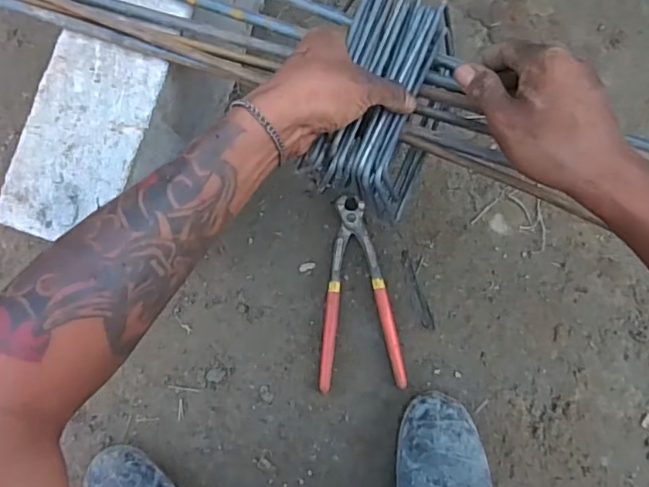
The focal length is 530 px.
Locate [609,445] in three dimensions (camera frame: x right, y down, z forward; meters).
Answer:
(0.313, 0.222, 0.586)

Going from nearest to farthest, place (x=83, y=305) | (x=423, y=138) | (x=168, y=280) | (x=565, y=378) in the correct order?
1. (x=83, y=305)
2. (x=168, y=280)
3. (x=423, y=138)
4. (x=565, y=378)

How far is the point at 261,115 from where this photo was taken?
0.315 meters

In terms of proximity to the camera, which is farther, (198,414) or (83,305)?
(198,414)

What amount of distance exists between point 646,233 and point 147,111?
1.239ft

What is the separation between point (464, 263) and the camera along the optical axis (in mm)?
616

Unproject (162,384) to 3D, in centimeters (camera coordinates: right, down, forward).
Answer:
(-18.8, 16.4, 61.9)

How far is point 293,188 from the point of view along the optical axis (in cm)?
63.5

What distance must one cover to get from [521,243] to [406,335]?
0.556 ft

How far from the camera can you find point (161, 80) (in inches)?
17.78

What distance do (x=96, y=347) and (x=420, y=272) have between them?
0.413 meters

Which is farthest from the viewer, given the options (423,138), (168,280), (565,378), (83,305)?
(565,378)

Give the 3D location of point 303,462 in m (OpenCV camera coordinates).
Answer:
(-0.024, 0.246, 0.600)

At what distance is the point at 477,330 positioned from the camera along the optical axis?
606mm

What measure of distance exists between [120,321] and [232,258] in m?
0.356

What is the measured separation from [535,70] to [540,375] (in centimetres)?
38.6

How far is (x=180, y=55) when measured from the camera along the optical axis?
0.438 meters

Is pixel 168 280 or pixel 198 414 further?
pixel 198 414

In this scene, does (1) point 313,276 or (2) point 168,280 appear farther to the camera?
(1) point 313,276

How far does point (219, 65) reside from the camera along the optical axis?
43.4 centimetres

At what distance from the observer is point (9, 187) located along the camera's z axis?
1.465 feet

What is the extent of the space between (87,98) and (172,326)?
0.284 meters

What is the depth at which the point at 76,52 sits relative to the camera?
45.5 cm
